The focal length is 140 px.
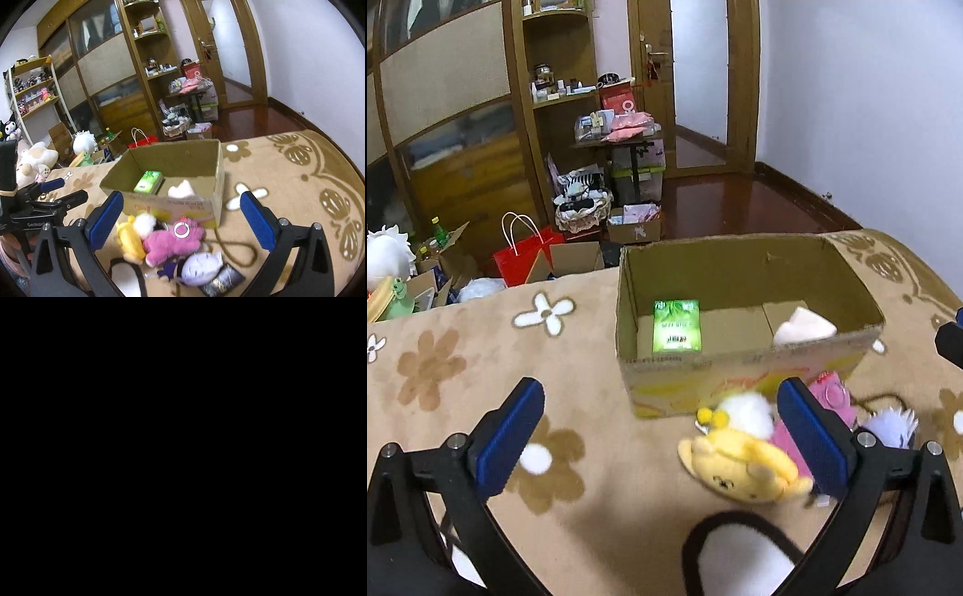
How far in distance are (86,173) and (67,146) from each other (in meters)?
0.750

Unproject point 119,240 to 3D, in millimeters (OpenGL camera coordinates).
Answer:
(-105, -148, -184)

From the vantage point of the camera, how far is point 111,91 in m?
1.309

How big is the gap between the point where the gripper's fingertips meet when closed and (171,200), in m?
0.080

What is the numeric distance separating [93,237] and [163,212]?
192 millimetres

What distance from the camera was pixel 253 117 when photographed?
4.977 ft

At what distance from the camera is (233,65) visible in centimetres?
154.8

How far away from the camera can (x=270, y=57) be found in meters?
1.265

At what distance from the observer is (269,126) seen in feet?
4.202

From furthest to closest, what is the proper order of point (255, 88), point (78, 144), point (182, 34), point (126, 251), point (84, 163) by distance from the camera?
point (255, 88) → point (182, 34) → point (78, 144) → point (84, 163) → point (126, 251)

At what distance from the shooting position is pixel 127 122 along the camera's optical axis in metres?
1.492

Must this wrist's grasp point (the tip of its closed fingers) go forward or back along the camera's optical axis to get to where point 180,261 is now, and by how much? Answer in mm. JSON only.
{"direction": "forward", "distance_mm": 31}

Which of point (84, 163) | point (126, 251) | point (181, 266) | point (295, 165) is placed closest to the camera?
point (181, 266)

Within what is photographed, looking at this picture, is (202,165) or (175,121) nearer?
(202,165)

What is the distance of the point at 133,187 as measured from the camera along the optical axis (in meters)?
0.367

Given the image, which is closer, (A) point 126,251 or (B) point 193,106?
(A) point 126,251

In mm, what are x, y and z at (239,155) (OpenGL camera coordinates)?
(162, -11, -375)

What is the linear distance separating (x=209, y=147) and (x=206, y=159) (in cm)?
3.7

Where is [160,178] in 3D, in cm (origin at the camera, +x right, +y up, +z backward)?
(-5.7, -7.1, -36.4)

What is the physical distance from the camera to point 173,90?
1244 millimetres

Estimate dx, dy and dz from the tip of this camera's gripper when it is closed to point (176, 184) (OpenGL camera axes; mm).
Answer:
(-15, -47, -227)

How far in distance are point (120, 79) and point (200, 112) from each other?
0.857 meters

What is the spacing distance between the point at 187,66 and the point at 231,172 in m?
1.500

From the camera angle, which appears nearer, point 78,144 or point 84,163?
point 84,163

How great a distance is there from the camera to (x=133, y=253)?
0.175 m

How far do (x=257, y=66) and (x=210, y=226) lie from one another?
203.3 cm

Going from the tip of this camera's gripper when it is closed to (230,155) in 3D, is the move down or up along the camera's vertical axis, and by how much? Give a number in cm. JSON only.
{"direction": "up", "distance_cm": 2.5}
